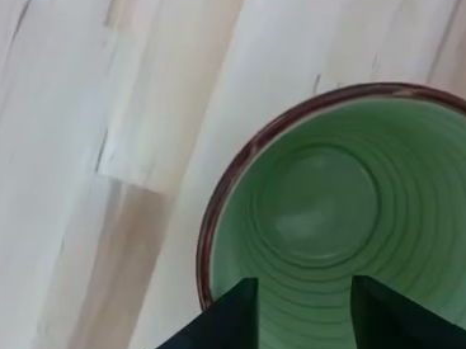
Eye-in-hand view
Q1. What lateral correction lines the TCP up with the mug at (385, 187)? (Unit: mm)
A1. Right by 43 mm

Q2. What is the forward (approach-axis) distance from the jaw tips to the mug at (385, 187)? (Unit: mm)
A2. 80 mm

